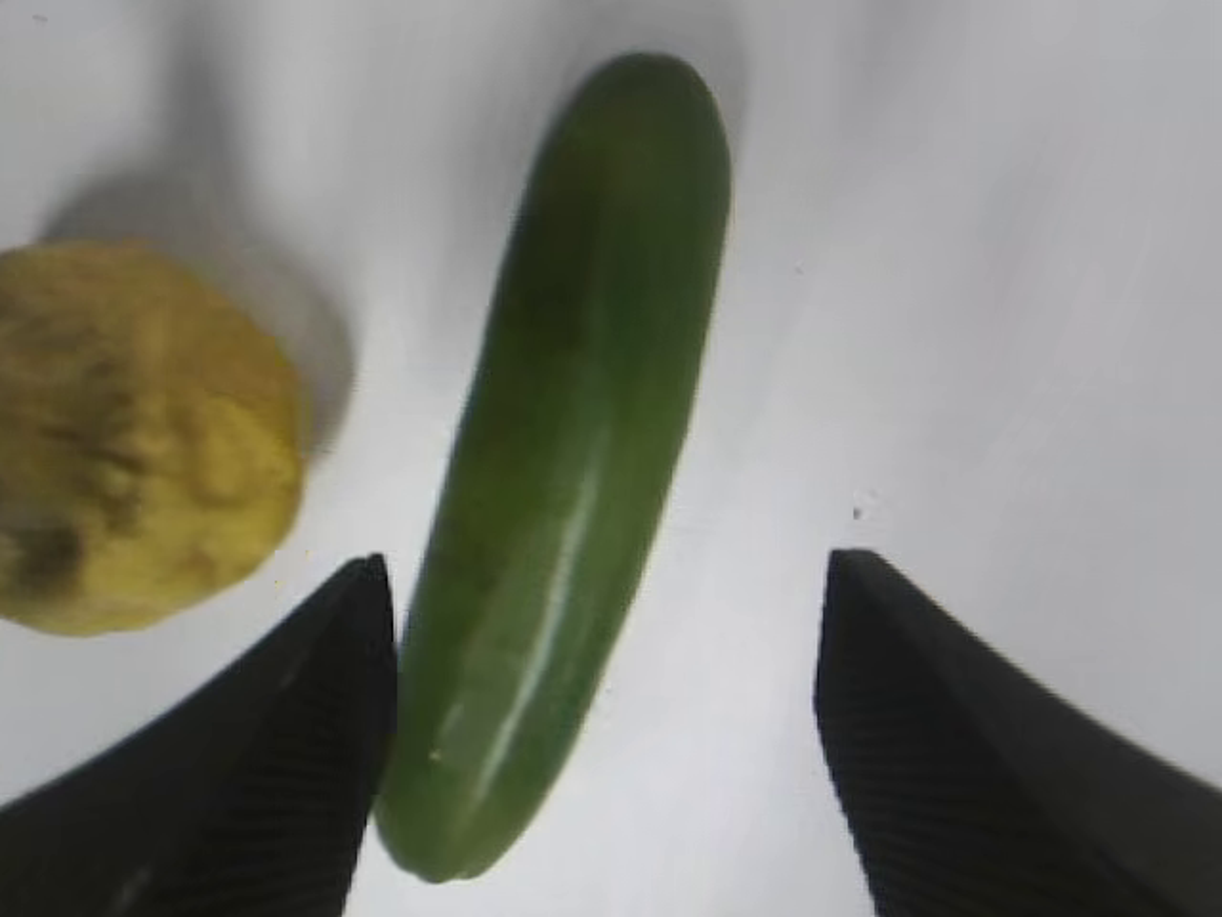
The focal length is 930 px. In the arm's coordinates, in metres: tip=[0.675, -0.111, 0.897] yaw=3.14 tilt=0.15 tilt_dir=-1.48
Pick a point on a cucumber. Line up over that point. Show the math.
Cucumber: at (579, 405)
Going straight down, the gripper lands at: (604, 475)
Gap right in the image: about -0.005 m
Gap up in the image: about 0.014 m
Image right, in the arm's axes = (cos(yaw), sin(yaw)) = (cos(3.14), sin(3.14)) = (-1.000, 0.002)
Image up, in the arm's axes = (-sin(yaw), cos(yaw)) = (-0.002, -1.000)
Move = gap right * image right + gap up * image up = -0.005 * (-1.000, 0.002) + 0.014 * (-0.002, -1.000) = (0.005, -0.014) m
Goal = tip + move = (0.675, -0.111) + (0.005, -0.014) = (0.680, -0.125) m
Distance to move = sqrt(0.005^2 + (-0.014)^2) = 0.015 m
Lined up before moving (within 0.02 m)? 0.015 < 0.02, so yes
